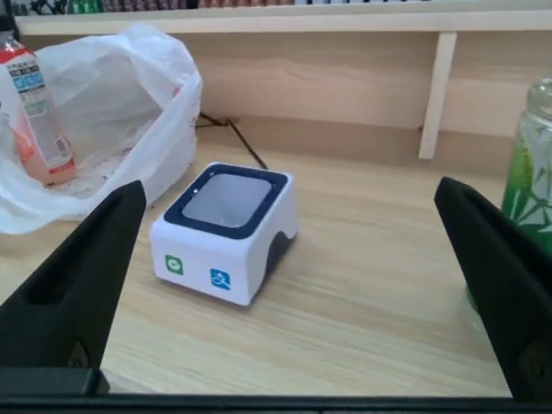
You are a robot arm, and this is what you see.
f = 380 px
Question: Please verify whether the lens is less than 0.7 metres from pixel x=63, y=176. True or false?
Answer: True.

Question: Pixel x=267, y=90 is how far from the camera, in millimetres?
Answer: 666 millimetres.

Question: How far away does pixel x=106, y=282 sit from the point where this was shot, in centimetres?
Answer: 9.3 centimetres.

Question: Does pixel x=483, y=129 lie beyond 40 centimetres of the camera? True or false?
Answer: True.

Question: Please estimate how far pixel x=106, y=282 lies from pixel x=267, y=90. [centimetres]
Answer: 61.6 centimetres.

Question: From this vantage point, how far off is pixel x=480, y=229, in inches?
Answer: 4.0 inches.

